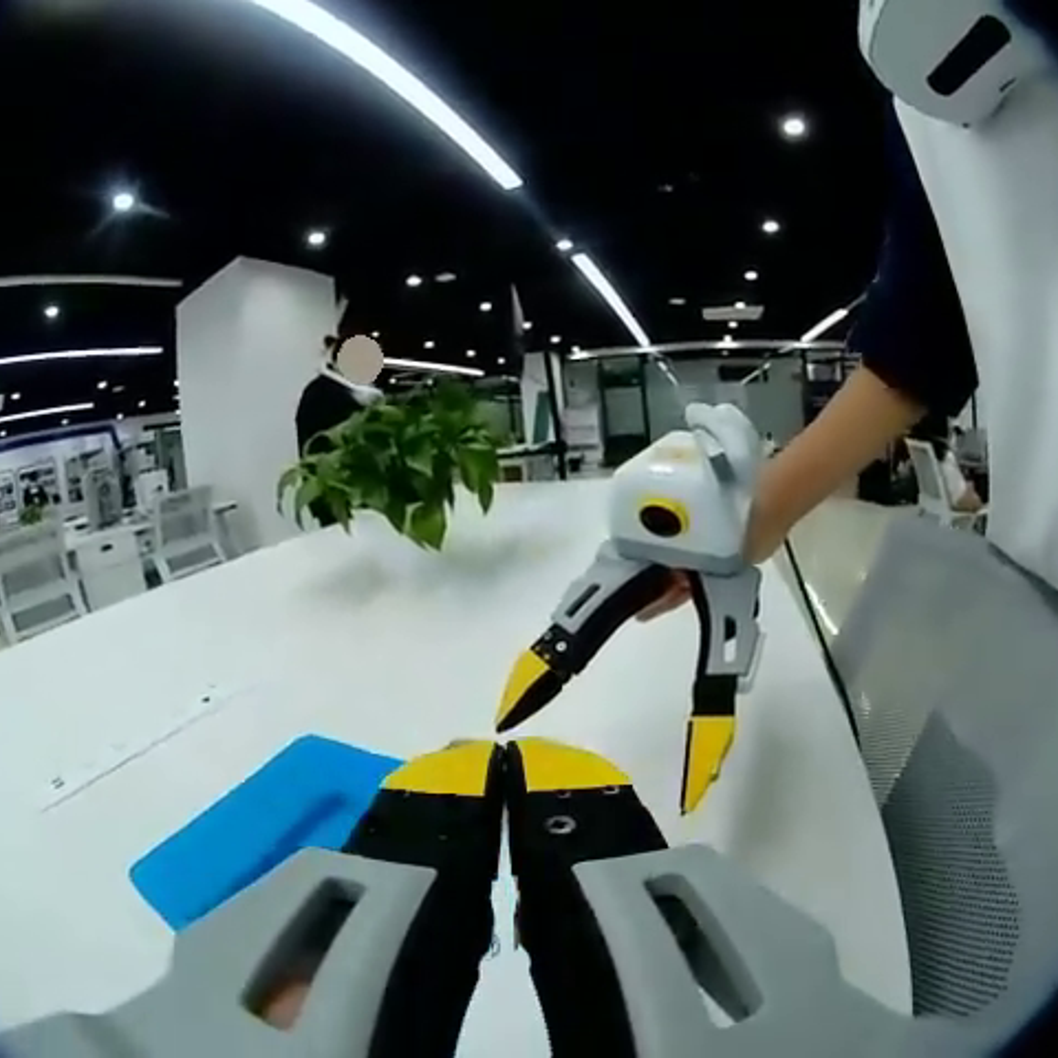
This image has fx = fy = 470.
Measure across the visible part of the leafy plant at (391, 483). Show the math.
Physical size ~ 30.2 cm
Edges: (334, 516), (489, 428)
Size in pixels = sqrt((489 - 334)**2 + (516 - 428)**2) = 178 px
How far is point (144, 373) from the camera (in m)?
4.253
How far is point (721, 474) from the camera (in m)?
0.214
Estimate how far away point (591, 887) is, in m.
0.049
